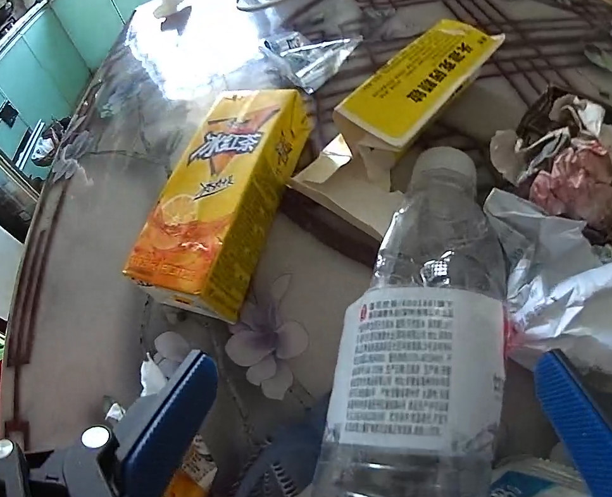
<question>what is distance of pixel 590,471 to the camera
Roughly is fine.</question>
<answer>6 cm.</answer>
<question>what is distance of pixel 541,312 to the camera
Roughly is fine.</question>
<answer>11 cm.</answer>
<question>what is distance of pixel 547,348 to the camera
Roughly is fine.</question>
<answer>11 cm.</answer>
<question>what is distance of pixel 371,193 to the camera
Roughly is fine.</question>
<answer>20 cm.</answer>
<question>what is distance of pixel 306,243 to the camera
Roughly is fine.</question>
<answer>21 cm.</answer>
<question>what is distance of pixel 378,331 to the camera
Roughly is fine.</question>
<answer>12 cm.</answer>
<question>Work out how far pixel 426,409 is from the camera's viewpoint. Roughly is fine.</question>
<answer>10 cm.</answer>
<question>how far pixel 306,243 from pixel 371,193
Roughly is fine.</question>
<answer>4 cm.</answer>
